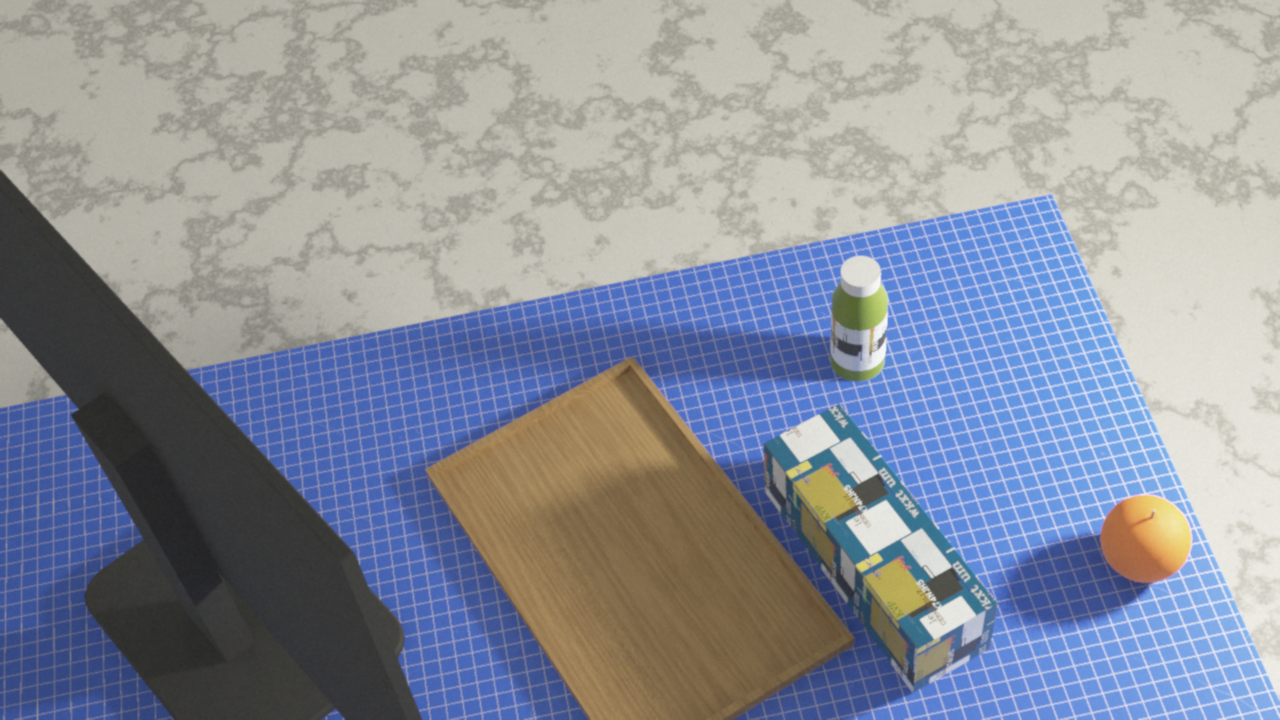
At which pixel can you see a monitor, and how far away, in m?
(198, 517), 1.174 m

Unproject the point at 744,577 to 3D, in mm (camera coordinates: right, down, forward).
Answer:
(79, 164, 1360)

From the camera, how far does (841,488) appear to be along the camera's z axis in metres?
1.321

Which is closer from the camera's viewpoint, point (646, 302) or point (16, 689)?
point (16, 689)

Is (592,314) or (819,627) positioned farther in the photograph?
(592,314)

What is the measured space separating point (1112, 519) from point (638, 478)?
1.186 ft

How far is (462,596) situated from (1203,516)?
1.082 meters

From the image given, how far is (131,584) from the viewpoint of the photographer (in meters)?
1.390

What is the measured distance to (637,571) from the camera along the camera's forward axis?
4.496 feet

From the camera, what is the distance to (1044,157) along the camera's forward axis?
245.2cm

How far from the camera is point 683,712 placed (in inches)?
51.17

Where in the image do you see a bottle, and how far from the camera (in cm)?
(859,321), 139.6 cm

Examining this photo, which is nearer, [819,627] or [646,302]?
[819,627]

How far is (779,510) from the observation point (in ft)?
4.571

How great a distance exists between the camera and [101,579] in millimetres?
1394

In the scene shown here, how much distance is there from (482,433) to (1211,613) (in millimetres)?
576

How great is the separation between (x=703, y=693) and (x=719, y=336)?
32.4 centimetres

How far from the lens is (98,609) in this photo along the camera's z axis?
4.524 ft

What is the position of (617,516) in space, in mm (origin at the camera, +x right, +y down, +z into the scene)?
(-17, 121, 1400)
